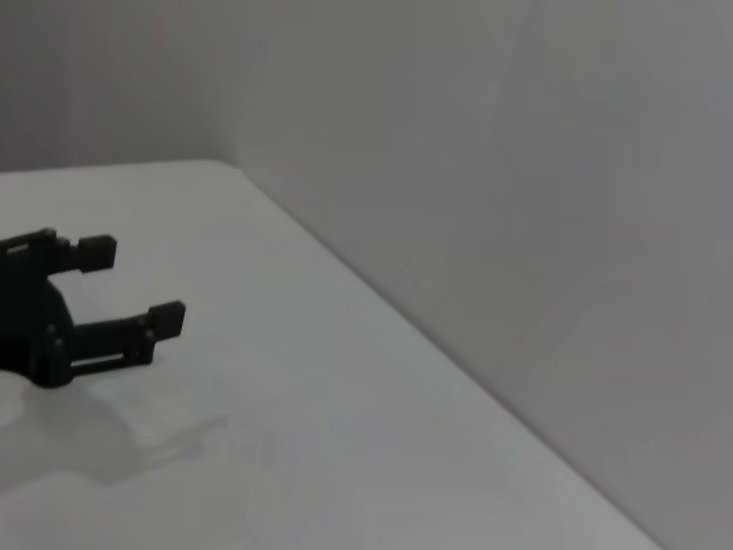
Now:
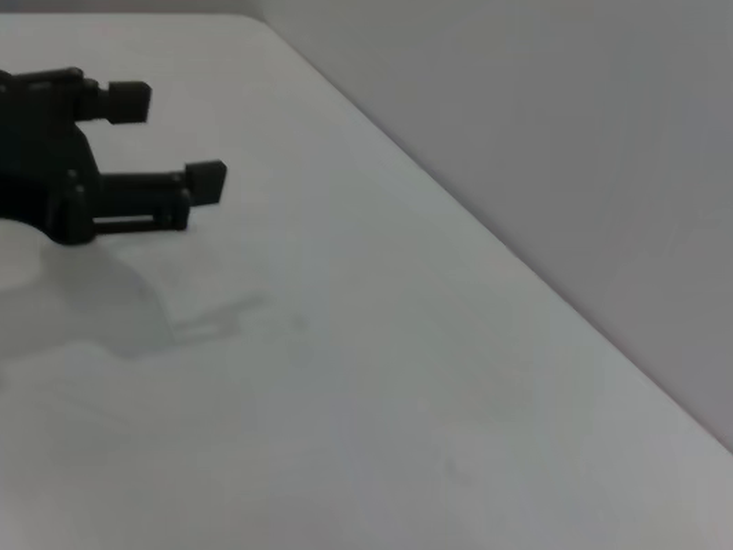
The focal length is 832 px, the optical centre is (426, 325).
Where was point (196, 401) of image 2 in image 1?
[165, 520]
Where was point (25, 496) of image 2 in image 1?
out of view
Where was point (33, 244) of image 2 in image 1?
[18, 387]
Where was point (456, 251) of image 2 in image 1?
[400, 360]
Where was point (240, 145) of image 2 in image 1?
[202, 275]
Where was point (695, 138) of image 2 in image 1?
[592, 261]
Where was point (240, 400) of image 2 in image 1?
[205, 516]
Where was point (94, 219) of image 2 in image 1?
[71, 363]
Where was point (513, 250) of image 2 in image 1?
[452, 355]
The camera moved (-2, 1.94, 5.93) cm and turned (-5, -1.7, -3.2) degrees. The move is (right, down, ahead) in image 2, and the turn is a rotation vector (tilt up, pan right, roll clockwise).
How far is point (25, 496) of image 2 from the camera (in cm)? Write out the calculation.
Same point in image 1: out of view, so can't triangulate
Estimated depth ≈ 31.0 cm
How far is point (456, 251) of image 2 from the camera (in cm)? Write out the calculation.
Same point in image 1: (400, 360)
Lens distortion: small
Without the rotation = (400, 360) rotated by (5, 1.7, 3.2) degrees = (425, 287)
Shift in y = 287 - 251 = 36 px
Pixels from centre = 287 - 325 = -38 px
Depth = (focal length * move down - pixels from centre * move ahead) / shift = (832 * 1.94 - (-38) * 5.93) / 36 = (1614.08 - (-225.34)) / 36 = 1839.42 / 36 = 51.1 cm
